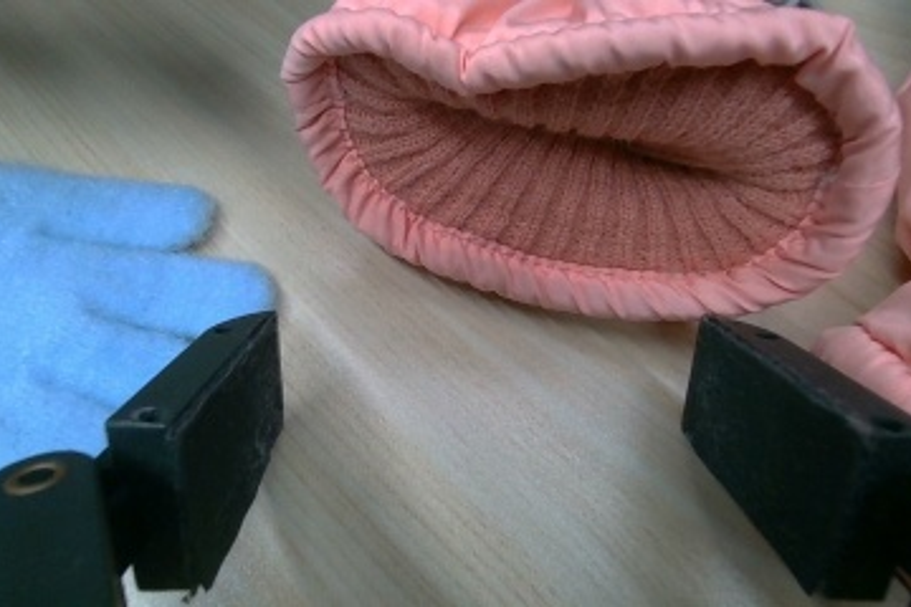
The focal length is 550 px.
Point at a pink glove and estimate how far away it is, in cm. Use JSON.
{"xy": [618, 158], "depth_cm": 9.1}
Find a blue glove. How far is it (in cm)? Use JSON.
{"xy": [56, 297], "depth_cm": 11.7}
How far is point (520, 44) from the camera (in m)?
0.07
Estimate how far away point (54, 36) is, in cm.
16.2
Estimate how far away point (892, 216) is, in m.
0.13
